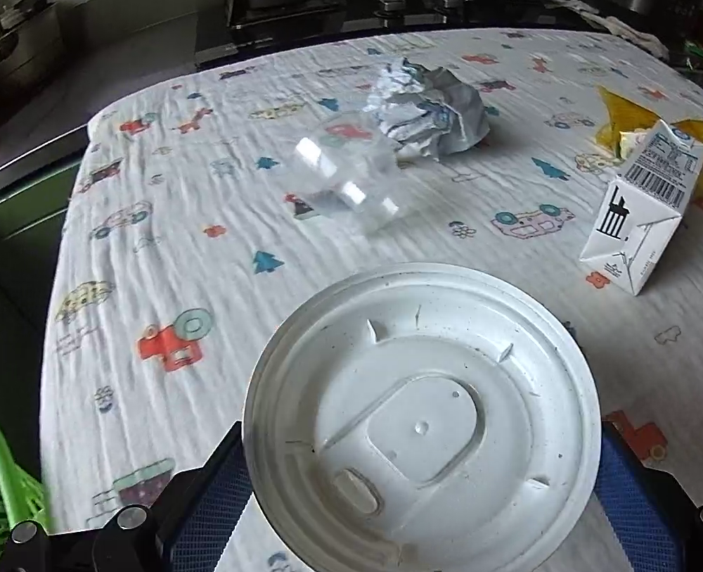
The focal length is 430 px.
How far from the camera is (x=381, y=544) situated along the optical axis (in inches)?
3.87

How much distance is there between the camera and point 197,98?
0.413 m

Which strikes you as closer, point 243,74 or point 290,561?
point 290,561

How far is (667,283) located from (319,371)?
0.220 m

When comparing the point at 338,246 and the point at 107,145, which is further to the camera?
the point at 107,145

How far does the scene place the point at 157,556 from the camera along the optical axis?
6.7 cm

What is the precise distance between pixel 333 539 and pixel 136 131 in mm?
420

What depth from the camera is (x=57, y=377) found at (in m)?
0.206

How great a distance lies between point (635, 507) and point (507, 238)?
193 mm

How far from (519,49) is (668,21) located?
0.550m

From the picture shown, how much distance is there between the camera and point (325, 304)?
12.9cm

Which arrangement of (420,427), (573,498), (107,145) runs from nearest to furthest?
(573,498), (420,427), (107,145)

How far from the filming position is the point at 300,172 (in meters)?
0.301

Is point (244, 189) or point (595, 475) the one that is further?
point (244, 189)

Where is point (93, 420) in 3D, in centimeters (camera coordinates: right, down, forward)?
(-13.7, 6.5, 18.8)

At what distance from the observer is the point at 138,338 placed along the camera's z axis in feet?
0.718

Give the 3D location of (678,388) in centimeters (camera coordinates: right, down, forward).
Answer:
(16.4, 5.1, 17.0)

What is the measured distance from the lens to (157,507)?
0.254 feet

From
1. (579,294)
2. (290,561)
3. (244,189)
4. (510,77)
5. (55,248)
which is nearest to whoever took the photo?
(290,561)

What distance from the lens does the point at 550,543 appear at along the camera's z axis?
3.29 inches

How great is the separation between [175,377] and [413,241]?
150mm

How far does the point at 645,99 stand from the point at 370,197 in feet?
1.301

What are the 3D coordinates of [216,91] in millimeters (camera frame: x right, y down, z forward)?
(-151, -206, 418)
